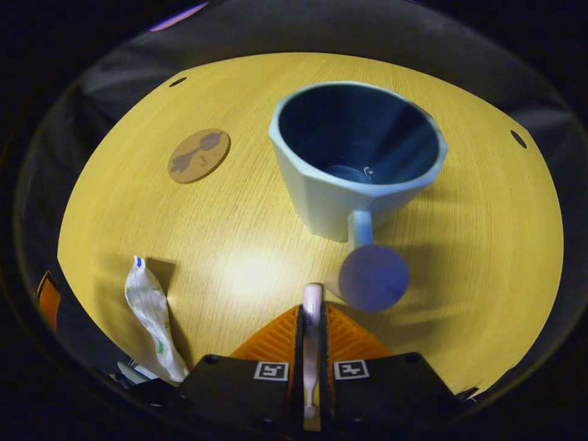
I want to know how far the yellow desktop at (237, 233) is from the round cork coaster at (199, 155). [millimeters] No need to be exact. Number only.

118

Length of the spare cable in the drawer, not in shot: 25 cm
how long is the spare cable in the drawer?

The spare cable in the drawer is 25 cm long.

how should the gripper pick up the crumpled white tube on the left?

Grip it lightly around the middle so it doesn't get squeezed hard.

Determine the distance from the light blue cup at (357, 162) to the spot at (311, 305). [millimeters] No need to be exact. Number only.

133

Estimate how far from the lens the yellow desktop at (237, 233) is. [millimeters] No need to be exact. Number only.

164

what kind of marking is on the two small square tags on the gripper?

black-and-white fiducial-style pattern

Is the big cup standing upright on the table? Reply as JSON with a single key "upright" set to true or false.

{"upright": true}

